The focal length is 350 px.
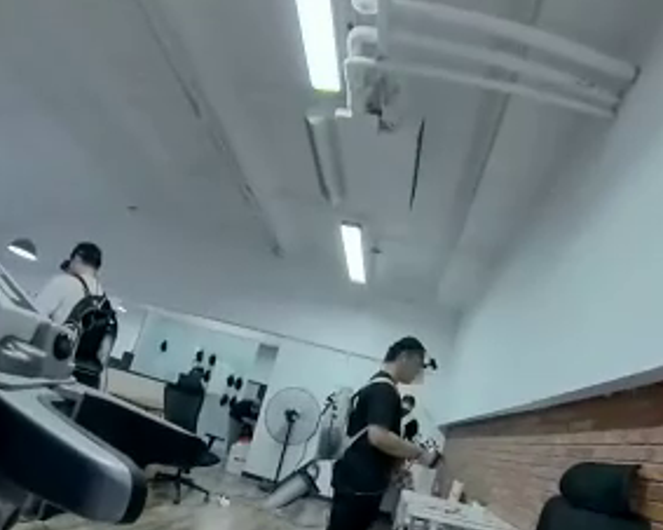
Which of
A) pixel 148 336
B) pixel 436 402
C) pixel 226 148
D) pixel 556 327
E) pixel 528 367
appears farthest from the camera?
pixel 148 336

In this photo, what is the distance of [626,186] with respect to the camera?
1205mm

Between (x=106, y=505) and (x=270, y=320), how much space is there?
488.7 centimetres

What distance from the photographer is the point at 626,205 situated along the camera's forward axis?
117.5cm

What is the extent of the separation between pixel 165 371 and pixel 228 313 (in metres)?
1.278

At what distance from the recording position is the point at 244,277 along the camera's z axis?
5.139 m

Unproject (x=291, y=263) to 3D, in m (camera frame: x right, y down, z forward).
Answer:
(-0.568, -0.026, 5.210)

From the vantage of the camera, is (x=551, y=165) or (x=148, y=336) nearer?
(x=551, y=165)

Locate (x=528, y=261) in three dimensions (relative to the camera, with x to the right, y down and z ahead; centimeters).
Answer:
(137.9, -8.9, 234.5)

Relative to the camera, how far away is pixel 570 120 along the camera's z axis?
6.494 ft

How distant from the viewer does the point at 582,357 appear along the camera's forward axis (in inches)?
46.82

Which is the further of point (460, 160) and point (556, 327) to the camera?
point (460, 160)

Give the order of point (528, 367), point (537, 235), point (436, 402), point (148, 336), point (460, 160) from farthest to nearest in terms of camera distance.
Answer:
1. point (148, 336)
2. point (436, 402)
3. point (460, 160)
4. point (537, 235)
5. point (528, 367)

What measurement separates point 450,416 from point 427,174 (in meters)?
2.497

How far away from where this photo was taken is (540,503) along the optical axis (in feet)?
4.041

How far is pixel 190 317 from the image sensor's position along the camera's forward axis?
489.7 cm

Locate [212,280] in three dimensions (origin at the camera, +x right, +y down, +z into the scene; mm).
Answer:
(-1706, 168, 5105)

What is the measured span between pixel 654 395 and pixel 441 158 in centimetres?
235.0

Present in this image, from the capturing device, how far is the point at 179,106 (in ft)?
10.641

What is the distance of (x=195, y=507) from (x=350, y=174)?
10.125ft

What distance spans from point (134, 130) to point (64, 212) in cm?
260.1

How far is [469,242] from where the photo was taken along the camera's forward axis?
3491 millimetres

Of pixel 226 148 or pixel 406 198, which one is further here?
pixel 226 148
